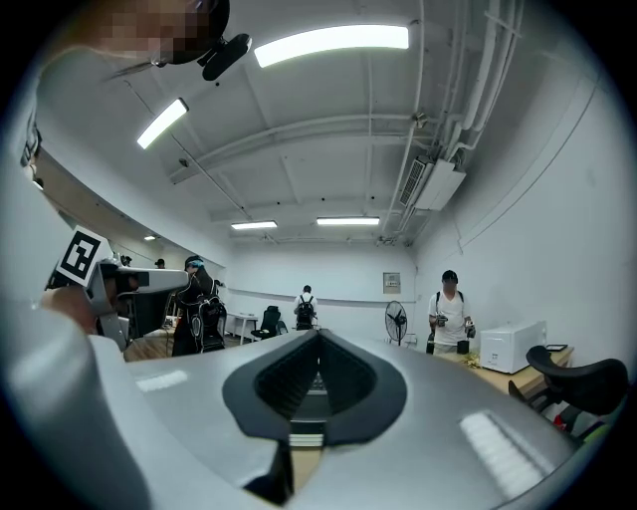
Operator: delta depth the spot at (225, 182) vs the spot at (313, 392)? Tell me briefly.
Robot: That's about 2.35 meters.
Operator: delta depth the spot at (210, 250) vs the spot at (376, 165)? Tell me briefly.
Robot: That's about 1.72 meters.
Operator: please estimate depth for the spot at (396, 292)
Tell me briefly.
Robot: Estimated at 3.75 meters.
Operator: Guess how far the spot at (376, 201) is from the lens. Tell me briefly.
Robot: I'd say 3.19 meters.
Operator: From this vantage point, how far off is the spot at (285, 199)? Tell me briefly.
Robot: The depth is 3.44 meters.
Operator: Can you measure the spot at (225, 182) to the spot at (210, 250)? Tell me briefly.
Robot: Somewhere around 2.27 meters.
